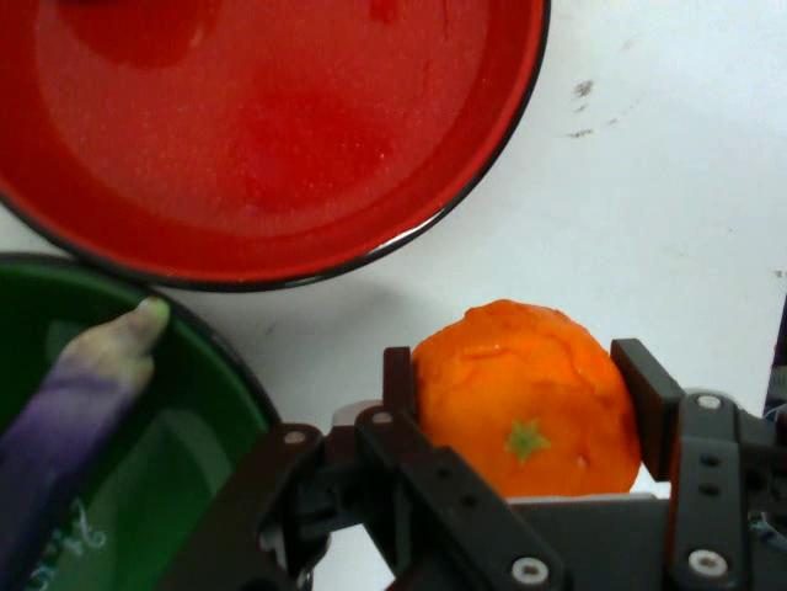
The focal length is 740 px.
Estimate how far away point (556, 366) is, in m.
0.167
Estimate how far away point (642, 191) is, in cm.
33.1
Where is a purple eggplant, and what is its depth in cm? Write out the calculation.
Location: (69, 419)
Edge pixels: (22, 408), (97, 455)
Size in the image = √((97 − 22)² + (455 − 408)²) = 89 px
True size ≈ 3.0 cm
Distance from the camera = focal length × true size / size in the image = 740 × 3.0 / 89 = 24.9 cm
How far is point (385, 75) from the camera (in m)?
0.323
